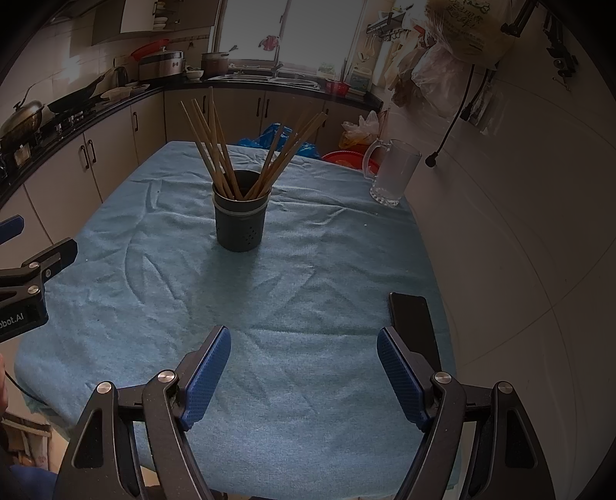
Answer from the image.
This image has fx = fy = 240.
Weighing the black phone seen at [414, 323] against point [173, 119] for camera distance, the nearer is the black phone seen at [414, 323].
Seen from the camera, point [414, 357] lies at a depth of 8.5cm.
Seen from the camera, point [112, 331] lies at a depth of 22.6cm.
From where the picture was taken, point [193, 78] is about 111.9cm away.
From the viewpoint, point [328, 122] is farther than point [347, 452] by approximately 107.0cm.
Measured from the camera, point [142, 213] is 36.0cm away.
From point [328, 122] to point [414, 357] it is 151.6cm.
